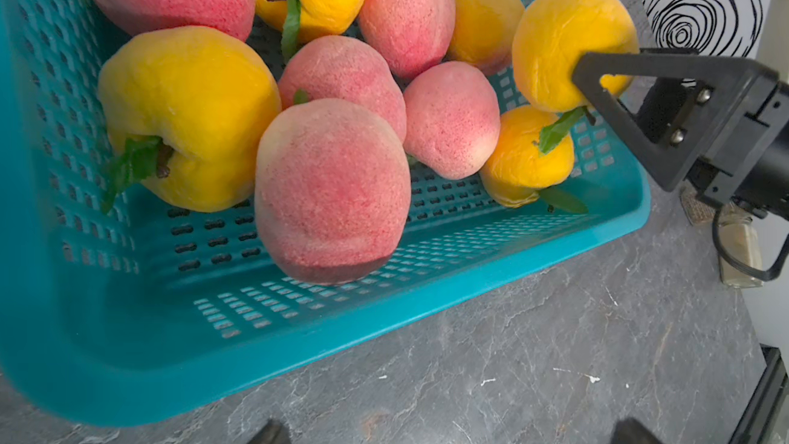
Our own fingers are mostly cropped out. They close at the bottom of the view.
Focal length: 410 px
Does the extended centerline of the gripper come within 4cm of the yellow-orange toy peach at x=569, y=42? Answer yes or no. Answer: no
Is the teal perforated plastic basket at x=186, y=392 found on the right side of the jaws from the camera's view? Answer yes or no. Answer: no
